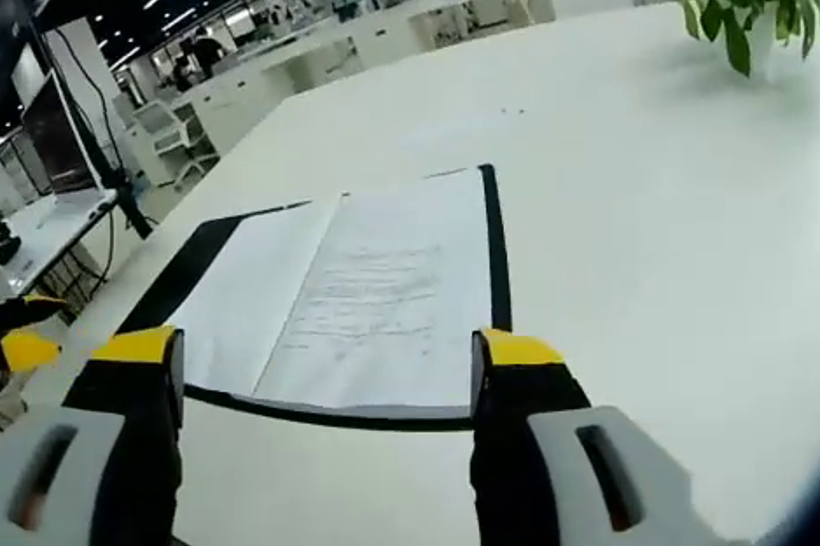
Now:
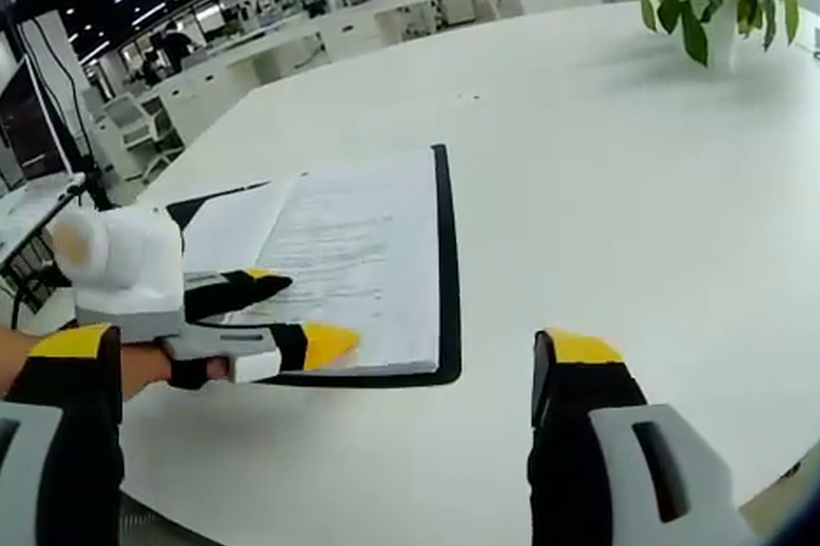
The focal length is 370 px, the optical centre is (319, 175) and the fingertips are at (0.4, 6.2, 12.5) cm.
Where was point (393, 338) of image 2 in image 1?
[444, 379]
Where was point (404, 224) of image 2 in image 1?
[454, 255]
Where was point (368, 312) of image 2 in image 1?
[418, 351]
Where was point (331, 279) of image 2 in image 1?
[378, 314]
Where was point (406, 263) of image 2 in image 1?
[457, 299]
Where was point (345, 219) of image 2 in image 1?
[391, 247]
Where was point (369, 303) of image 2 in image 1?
[419, 342]
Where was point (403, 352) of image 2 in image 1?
[456, 395]
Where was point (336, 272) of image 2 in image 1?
[383, 306]
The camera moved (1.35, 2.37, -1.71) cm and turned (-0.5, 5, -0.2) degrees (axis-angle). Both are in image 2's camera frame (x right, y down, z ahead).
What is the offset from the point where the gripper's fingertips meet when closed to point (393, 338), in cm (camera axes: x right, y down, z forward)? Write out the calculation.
Same point in image 1: (444, 379)
Lens distortion: too large to triangulate
Estimated depth ≈ 23.6 cm
Right of the camera ≈ 5.1 cm
Down from the camera ≈ 11.3 cm
From the fingertips = (right, down, depth) - fingertips = (5.1, 11.3, 23.6) - (0.4, 6.2, 12.5) = (4.7, 5.1, 11.1) cm
Between the fingers? no
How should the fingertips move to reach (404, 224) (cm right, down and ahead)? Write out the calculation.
Same point in image 1: (454, 255)
Lens distortion: too large to triangulate
Estimated depth ≈ 34.5 cm
Right of the camera ≈ 8.2 cm
Down from the camera ≈ 4.7 cm
From the fingertips = (right, down, depth) - fingertips = (8.2, 4.7, 34.5) - (0.4, 6.2, 12.5) = (7.8, -1.5, 22.0) cm
Between the fingers? no
